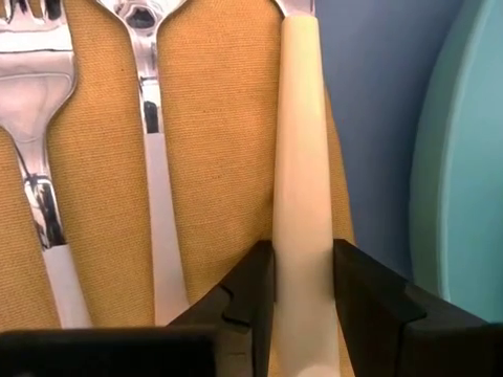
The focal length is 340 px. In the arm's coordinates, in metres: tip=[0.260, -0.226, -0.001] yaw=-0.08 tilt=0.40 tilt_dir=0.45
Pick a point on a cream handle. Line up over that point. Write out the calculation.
Cream handle: pixel (307, 330)
Spot straight below the gripper: (298, 251)
Error right in the image: about -0.005 m (measured parallel to the ground, though from here the point appears right of the landing spot)
Error up in the image: about -0.018 m
Image right, in the arm's axes = (cos(yaw), sin(yaw)) = (cos(-0.08), sin(-0.08)) = (0.997, -0.080)
Image up, in the arm's axes = (-sin(yaw), cos(yaw)) = (0.080, 0.997)
Move = error right * image right + error up * image up = -0.005 * (0.997, -0.080) + (-0.018) * (0.080, 0.997) = (-0.006, -0.018) m
New position = tip + move = (0.260, -0.226) + (-0.006, -0.018) = (0.254, -0.244) m
Length of the move = sqrt((-0.006)^2 + (-0.018)^2) = 0.019 m
Lined up before the move (within 0.02 m)? 0.019 < 0.02, so yes
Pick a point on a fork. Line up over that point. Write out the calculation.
Fork: pixel (8, 57)
Spot straight below the gripper: (298, 251)
Error right in the image: about -0.076 m
Error up in the image: about 0.056 m
Image right, in the arm's axes = (cos(yaw), sin(yaw)) = (cos(-0.08), sin(-0.08)) = (0.997, -0.080)
Image up, in the arm's axes = (-sin(yaw), cos(yaw)) = (0.080, 0.997)
Move = error right * image right + error up * image up = -0.076 * (0.997, -0.080) + 0.056 * (0.080, 0.997) = (-0.071, 0.062) m
New position = tip + move = (0.260, -0.226) + (-0.071, 0.062) = (0.189, -0.164) m
Length of the move = sqrt((-0.071)^2 + 0.062^2) = 0.094 m
Lined up before the move (within 0.02 m)? 0.094 >= 0.02, so no
